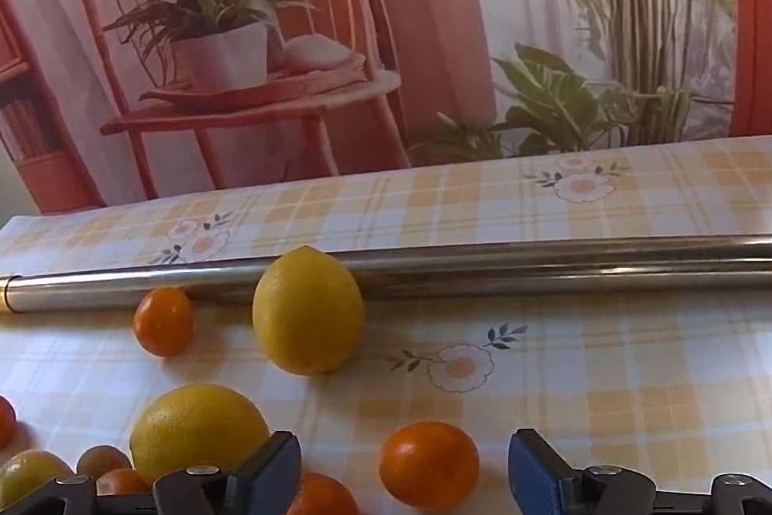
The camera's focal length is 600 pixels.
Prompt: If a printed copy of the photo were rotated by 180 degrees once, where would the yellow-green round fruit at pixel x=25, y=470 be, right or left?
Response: right

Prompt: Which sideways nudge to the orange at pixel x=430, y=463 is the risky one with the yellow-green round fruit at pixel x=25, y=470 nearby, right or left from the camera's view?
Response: left

